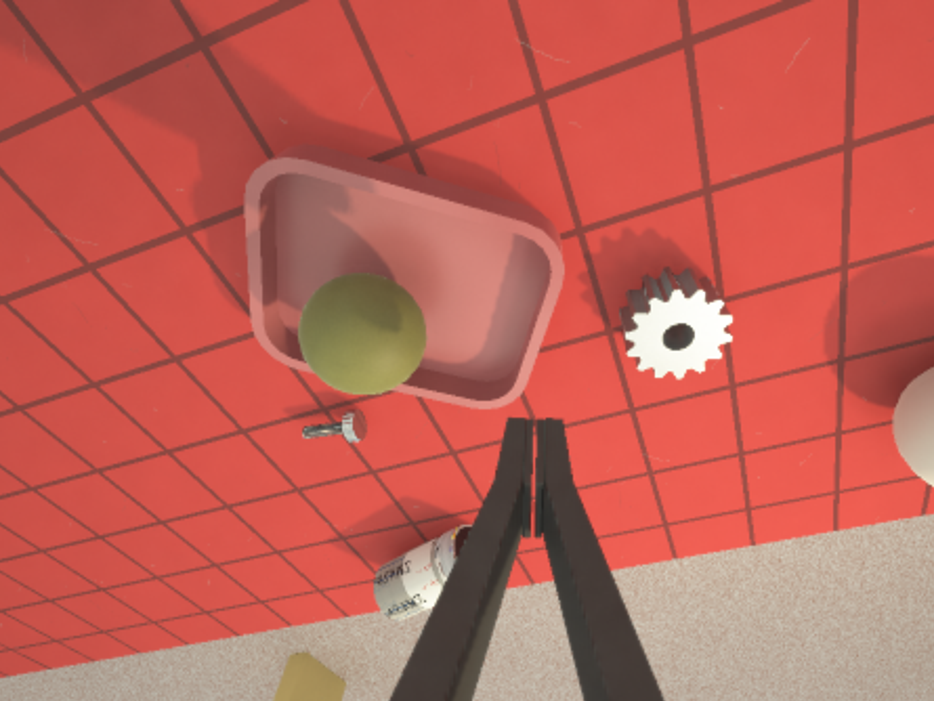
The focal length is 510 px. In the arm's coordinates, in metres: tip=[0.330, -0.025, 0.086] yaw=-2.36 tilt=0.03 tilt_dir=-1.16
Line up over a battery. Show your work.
Battery: at (418, 576)
Spot straight below the gripper: (535, 342)
Offset right in the image ≈ -0.060 m
Offset up in the image ≈ -0.142 m
Image right, in the arm's axes = (cos(yaw), sin(yaw)) = (cos(-2.36), sin(-2.36)) = (-0.710, -0.704)
Image up, in the arm's axes = (-sin(yaw), cos(yaw)) = (0.704, -0.710)
Move = offset right · image right + offset up · image up = -0.060 · (-0.710, -0.704) + (-0.142) · (0.704, -0.710) = (-0.057, 0.143) m
Goal = tip + move = (0.330, -0.025) + (-0.057, 0.143) = (0.273, 0.118) m
Distance to move = √((-0.057)² + 0.143²) = 0.154 m
Lined up before moving (within 0.02 m)? 0.154 ≥ 0.02, so no
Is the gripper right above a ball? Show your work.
Ball: at (362, 334)
Spot straight below the gripper: (535, 342)
Offset right in the image ≈ -0.055 m
Offset up in the image ≈ 0.020 m
Image right, in the arm's axes = (cos(yaw), sin(yaw)) = (cos(-2.36), sin(-2.36)) = (-0.710, -0.704)
Image up, in the arm's axes = (-sin(yaw), cos(yaw)) = (0.704, -0.710)
Move = offset right · image right + offset up · image up = -0.055 · (-0.710, -0.704) + 0.020 · (0.704, -0.710) = (0.053, 0.025) m
Goal = tip + move = (0.330, -0.025) + (0.053, 0.025) = (0.383, 0.000) m
Distance to move = √(0.053² + 0.025²) = 0.059 m
Lined up (within 0.02 m)? 0.059 ≥ 0.02, so no
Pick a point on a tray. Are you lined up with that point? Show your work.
Tray: at (414, 248)
Spot straight below the gripper: (535, 342)
Offset right in the image ≈ -0.044 m
Offset up in the image ≈ 0.031 m
Image right, in the arm's axes = (cos(yaw), sin(yaw)) = (cos(-2.36), sin(-2.36)) = (-0.710, -0.704)
Image up, in the arm's axes = (-sin(yaw), cos(yaw)) = (0.704, -0.710)
Move = offset right · image right + offset up · image up = -0.044 · (-0.710, -0.704) + 0.031 · (0.704, -0.710) = (0.053, 0.009) m
Goal = tip + move = (0.330, -0.025) + (0.053, 0.009) = (0.383, -0.016) m
Distance to move = √(0.053² + 0.009²) = 0.054 m
Lined up (within 0.02 m)? 0.054 ≥ 0.02, so no
